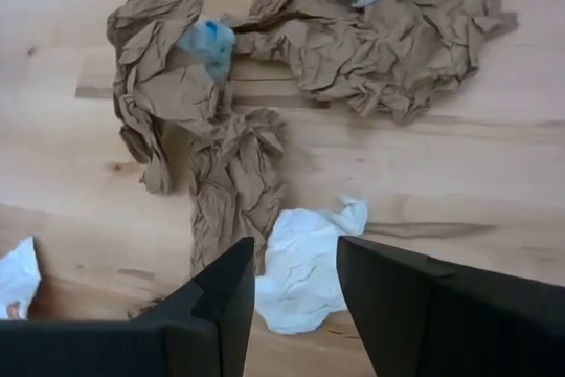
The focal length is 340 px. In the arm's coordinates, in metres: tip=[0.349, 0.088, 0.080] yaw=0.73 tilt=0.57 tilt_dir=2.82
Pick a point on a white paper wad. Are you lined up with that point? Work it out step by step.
White paper wad: at (299, 266)
Going straight down, the gripper lands at: (325, 243)
Gap right in the image ≈ -0.013 m
Gap up in the image ≈ -0.012 m
Image right, in the arm's axes = (cos(yaw), sin(yaw)) = (cos(0.73), sin(0.73)) = (0.745, 0.667)
Image up, in the arm's axes = (-sin(yaw), cos(yaw)) = (-0.667, 0.745)
Move = gap right × image right + gap up × image up = -0.013 × (0.745, 0.667) + (-0.012) × (-0.667, 0.745) = (-0.002, -0.018) m
New position = tip + move = (0.349, 0.088) + (-0.002, -0.018) = (0.347, 0.070) m
Distance to move = √((-0.002)² + (-0.018)²) = 0.018 m
Lined up (within 0.02 m)? 0.018 < 0.02, so yes
